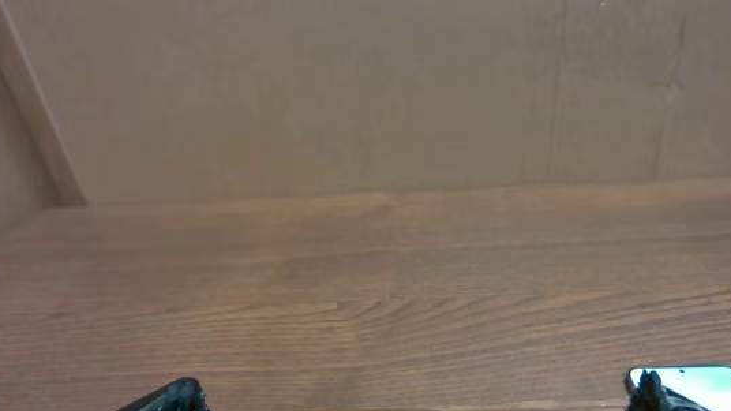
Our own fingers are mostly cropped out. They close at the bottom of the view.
- Figure out whether the phone lies left or right of the hand.
- Hmm, right.
- How far does the arm still need to advance before the fingertips are even with the phone? [millimetres]
- It's 149 millimeters.
